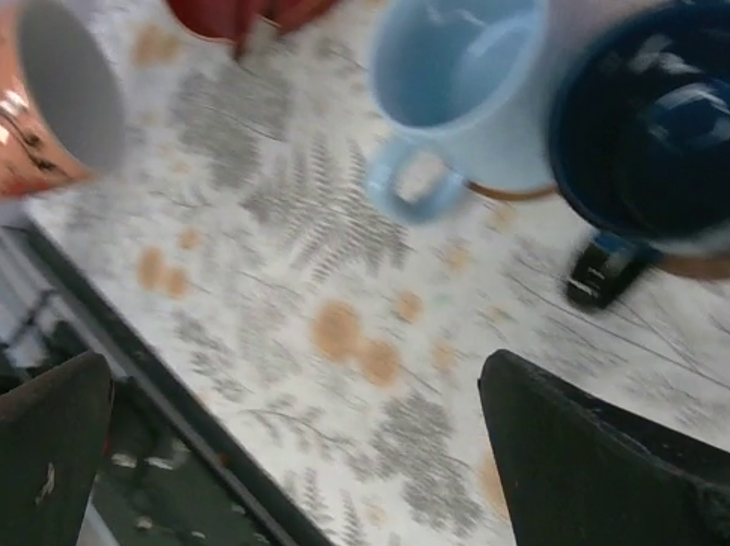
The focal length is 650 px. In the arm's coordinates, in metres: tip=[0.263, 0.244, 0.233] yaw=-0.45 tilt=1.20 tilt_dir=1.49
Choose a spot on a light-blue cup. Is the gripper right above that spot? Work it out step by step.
Light-blue cup: at (486, 18)
Going straight down, the gripper lands at: (617, 378)
Offset right in the image ~ -0.032 m
Offset up in the image ~ 0.182 m
Image right, in the arm's axes = (cos(yaw), sin(yaw)) = (cos(-0.45), sin(-0.45)) = (0.900, -0.435)
Image up, in the arm's axes = (-sin(yaw), cos(yaw)) = (0.435, 0.900)
Move = offset right * image right + offset up * image up = -0.032 * (0.900, -0.435) + 0.182 * (0.435, 0.900) = (0.050, 0.178) m
Goal = tip + move = (0.263, 0.244) + (0.050, 0.178) = (0.313, 0.422) m
Length of the move = sqrt(0.050**2 + 0.178**2) = 0.185 m
Lined up (within 0.02 m)? 0.185 >= 0.02, so no
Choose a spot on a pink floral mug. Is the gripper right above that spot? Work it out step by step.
Pink floral mug: at (3, 104)
Going straight down, the gripper lands at: (617, 378)
Offset right in the image ~ -0.136 m
Offset up in the image ~ 0.103 m
Image right, in the arm's axes = (cos(yaw), sin(yaw)) = (cos(-0.45), sin(-0.45)) = (0.900, -0.435)
Image up, in the arm's axes = (-sin(yaw), cos(yaw)) = (0.435, 0.900)
Move = offset right * image right + offset up * image up = -0.136 * (0.900, -0.435) + 0.103 * (0.435, 0.900) = (-0.078, 0.152) m
Goal = tip + move = (0.263, 0.244) + (-0.078, 0.152) = (0.185, 0.396) m
Length of the move = sqrt((-0.078)**2 + 0.152**2) = 0.171 m
Lined up (within 0.02 m)? 0.171 >= 0.02, so no
